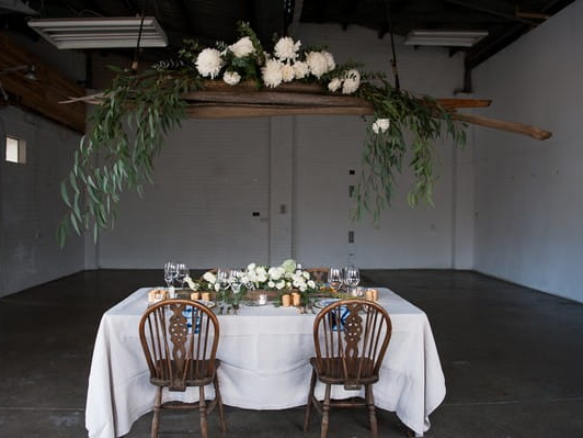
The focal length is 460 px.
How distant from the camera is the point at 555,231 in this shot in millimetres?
7338

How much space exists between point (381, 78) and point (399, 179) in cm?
780

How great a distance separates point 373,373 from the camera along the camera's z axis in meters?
2.48

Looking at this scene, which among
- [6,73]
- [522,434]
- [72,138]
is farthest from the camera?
[72,138]

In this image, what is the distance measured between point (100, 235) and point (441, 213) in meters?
7.46

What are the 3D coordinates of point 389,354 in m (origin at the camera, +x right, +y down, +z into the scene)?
(0.57, 0.79, 2.69)

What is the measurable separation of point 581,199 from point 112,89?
689 cm

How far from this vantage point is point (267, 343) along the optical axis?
2.60 metres

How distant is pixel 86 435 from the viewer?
2.68 m

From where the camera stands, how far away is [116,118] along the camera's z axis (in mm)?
2052

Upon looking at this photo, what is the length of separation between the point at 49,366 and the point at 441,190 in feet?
27.8

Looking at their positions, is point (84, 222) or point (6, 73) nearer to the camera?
point (84, 222)

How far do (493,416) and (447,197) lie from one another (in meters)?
7.64

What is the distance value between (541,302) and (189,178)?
6.80m

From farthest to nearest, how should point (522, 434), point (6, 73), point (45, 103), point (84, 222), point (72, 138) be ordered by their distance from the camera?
point (72, 138), point (45, 103), point (6, 73), point (522, 434), point (84, 222)

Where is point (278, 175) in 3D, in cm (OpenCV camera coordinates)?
(-27, -92, 961)

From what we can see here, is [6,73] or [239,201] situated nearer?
[6,73]

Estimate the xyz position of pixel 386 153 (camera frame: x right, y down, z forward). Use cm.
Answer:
(50, -34, 241)

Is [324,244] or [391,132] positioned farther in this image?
[324,244]

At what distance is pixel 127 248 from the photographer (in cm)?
966

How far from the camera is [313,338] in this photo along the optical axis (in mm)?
2476

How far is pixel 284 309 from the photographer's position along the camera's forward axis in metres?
2.72

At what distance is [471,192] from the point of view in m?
10.1
